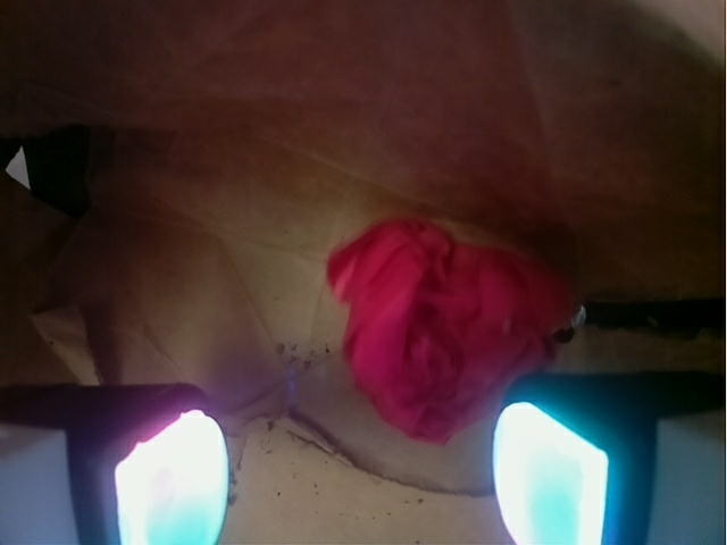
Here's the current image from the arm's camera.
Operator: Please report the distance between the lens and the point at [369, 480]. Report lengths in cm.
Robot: 11.7 centimetres
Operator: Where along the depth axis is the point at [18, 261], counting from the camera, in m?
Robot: 0.113 metres
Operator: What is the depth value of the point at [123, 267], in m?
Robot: 0.121 metres
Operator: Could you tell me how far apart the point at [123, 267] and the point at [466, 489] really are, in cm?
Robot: 13.2 centimetres
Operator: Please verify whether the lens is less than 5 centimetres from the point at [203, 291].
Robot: no
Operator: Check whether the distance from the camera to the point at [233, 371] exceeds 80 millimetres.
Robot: yes
